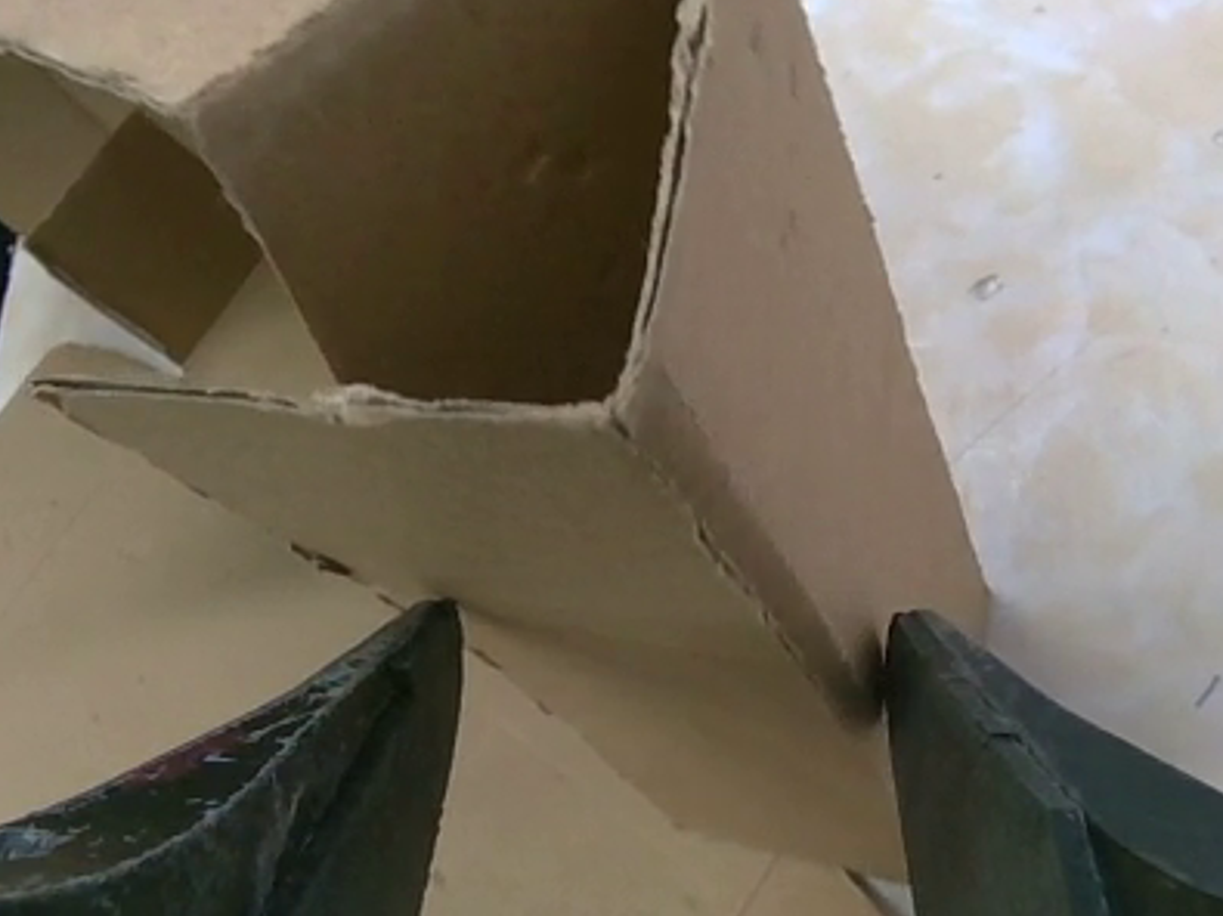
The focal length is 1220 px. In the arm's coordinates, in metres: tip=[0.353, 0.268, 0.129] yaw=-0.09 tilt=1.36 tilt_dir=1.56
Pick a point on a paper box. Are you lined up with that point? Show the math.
Paper box: at (397, 51)
Where the gripper would land if lowered vertically: (660, 650)
Offset right in the picture ≈ 0.008 m (measured in the arm's xy plane; from this camera angle, the point appears left of the landing spot)
Offset up in the picture ≈ 0.023 m
Picture right, in the arm's axes = (cos(yaw), sin(yaw)) = (cos(-0.09), sin(-0.09)) = (0.996, -0.090)
Picture up, in the arm's axes = (-sin(yaw), cos(yaw)) = (0.090, 0.996)
Move = offset right · picture right + offset up · picture up = 0.008 · (0.996, -0.090) + 0.023 · (0.090, 0.996) = (0.010, 0.022) m
New position = tip + move = (0.353, 0.268) + (0.010, 0.022) = (0.363, 0.290) m
Length of the move = √(0.010² + 0.022²) = 0.024 m
Lined up (within 0.02 m)? 0.024 ≥ 0.02, so no
